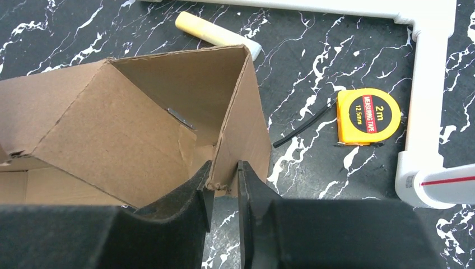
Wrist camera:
> Starting a slow upward pan at the bottom of the picture, which would a viewer see before the other: the yellow tape measure at x=368, y=111 or the yellow marker-like stick at x=190, y=23?
The yellow tape measure
> Suppose the image is mirrored so that its left and right trade places. Is the white pipe at x=429, y=15 then on the right or left side?
Left
> Suppose a half-photo thumbnail must exclude the yellow tape measure at x=368, y=111. Which half, left or right, should it show?
Left
> Taking min over x of the image's centre point and the yellow tape measure at x=368, y=111, which would be picked, the object or the centre?
The centre
> Camera's-eye view: which sideways move, left or right, would carry the gripper clear of the yellow marker-like stick at x=190, y=23?
Right
> Which way would a fan aimed from the yellow marker-like stick at x=190, y=23 at the white pipe at x=429, y=15 push the air, right or left as seen by the camera?
Right
